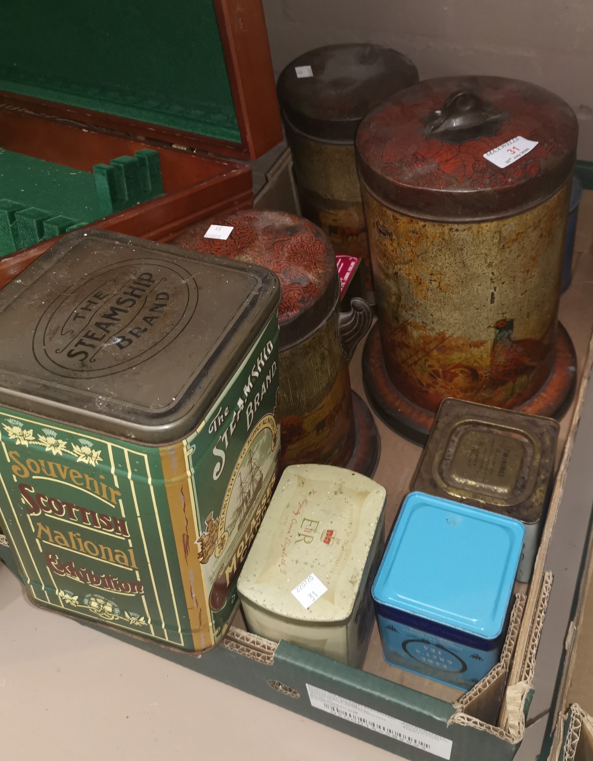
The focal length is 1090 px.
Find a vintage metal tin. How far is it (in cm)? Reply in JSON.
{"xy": [466, 241], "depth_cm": 76.9}
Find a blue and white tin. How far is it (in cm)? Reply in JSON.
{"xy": [447, 589], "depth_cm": 69.0}
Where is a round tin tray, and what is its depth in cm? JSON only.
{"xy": [424, 418], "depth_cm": 91.4}
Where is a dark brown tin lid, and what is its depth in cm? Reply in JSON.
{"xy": [457, 142], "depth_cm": 77.1}
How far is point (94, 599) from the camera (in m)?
0.682
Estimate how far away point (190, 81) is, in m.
0.873
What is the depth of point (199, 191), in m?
0.842
